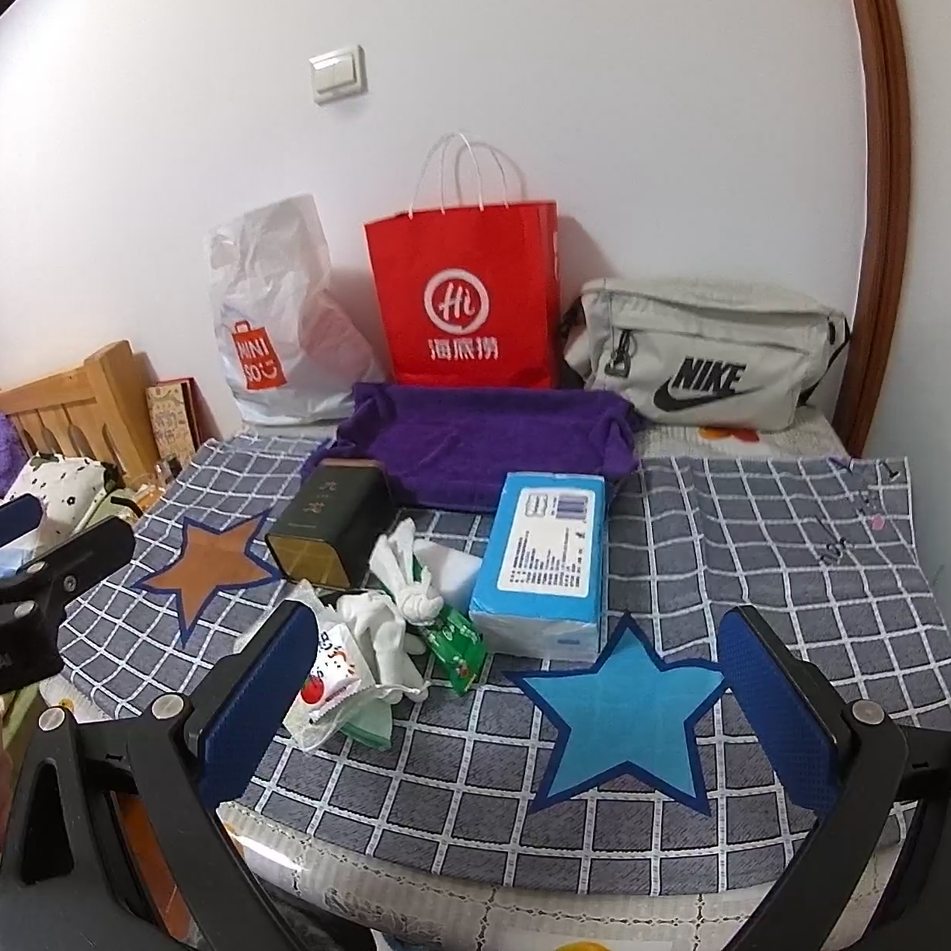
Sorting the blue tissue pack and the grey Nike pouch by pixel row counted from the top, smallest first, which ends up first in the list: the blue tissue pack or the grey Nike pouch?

the grey Nike pouch

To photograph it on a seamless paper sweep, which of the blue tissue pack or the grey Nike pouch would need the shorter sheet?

the blue tissue pack

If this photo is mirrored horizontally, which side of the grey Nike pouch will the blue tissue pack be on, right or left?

right

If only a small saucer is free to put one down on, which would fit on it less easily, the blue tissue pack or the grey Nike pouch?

the grey Nike pouch

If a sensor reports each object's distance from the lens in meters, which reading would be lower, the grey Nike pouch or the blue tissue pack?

the blue tissue pack

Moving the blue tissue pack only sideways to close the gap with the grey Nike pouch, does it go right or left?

right

